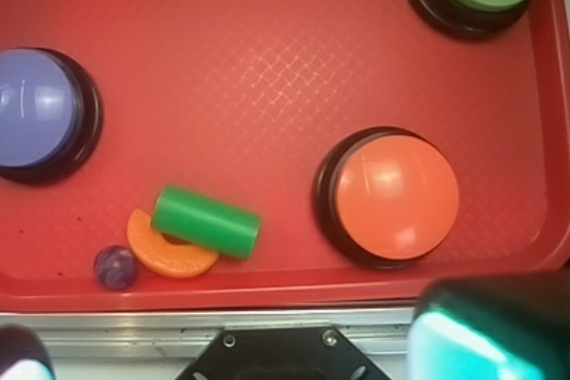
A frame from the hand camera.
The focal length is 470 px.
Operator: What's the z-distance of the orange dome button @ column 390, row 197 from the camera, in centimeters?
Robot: 27.6
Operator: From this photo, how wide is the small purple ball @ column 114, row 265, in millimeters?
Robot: 27
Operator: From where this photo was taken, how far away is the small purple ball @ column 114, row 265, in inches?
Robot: 11.4
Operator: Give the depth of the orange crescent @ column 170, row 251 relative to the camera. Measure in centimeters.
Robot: 29.7
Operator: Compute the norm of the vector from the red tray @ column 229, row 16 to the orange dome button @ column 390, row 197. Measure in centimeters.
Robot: 16.3
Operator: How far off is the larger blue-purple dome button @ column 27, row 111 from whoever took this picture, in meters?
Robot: 0.279
